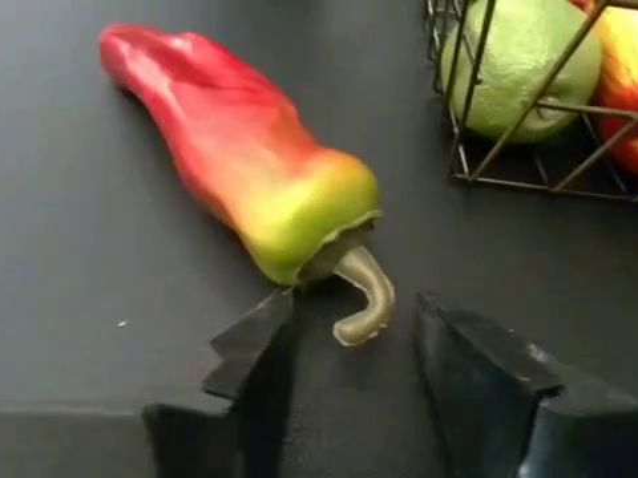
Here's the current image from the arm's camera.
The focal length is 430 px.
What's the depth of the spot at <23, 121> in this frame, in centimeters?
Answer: Approximately 13.7 centimeters.
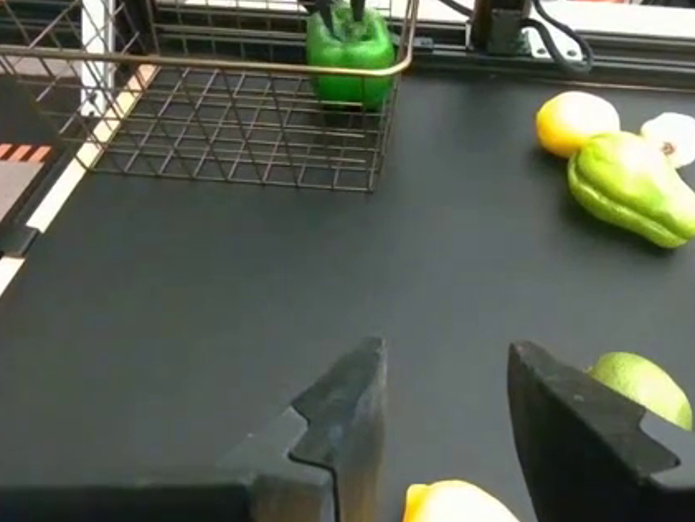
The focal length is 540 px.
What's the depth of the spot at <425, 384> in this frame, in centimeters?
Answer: Approximately 31.4 centimeters.
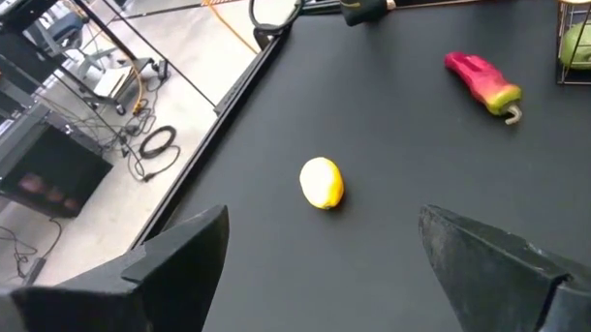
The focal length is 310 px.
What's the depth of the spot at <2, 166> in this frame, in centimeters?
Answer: Approximately 192.9 centimeters.
